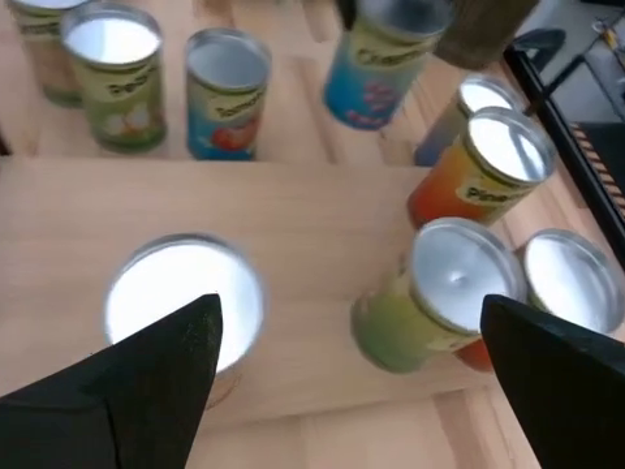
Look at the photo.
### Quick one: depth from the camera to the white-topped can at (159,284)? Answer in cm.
19 cm

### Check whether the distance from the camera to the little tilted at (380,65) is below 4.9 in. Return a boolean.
false

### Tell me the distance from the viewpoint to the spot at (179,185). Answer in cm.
33 cm

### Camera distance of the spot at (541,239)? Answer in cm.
25 cm

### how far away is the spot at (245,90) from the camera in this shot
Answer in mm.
319 mm

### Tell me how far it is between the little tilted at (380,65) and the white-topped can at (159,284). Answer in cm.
22 cm

